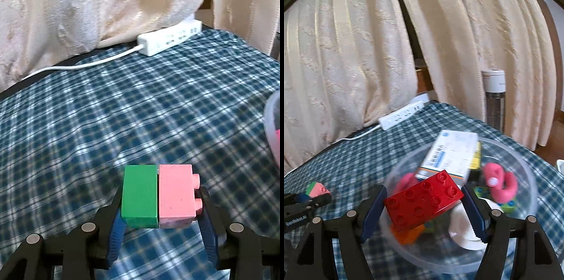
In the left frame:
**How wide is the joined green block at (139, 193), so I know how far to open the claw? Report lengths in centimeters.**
1.9cm

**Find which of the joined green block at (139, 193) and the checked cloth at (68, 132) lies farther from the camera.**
The checked cloth

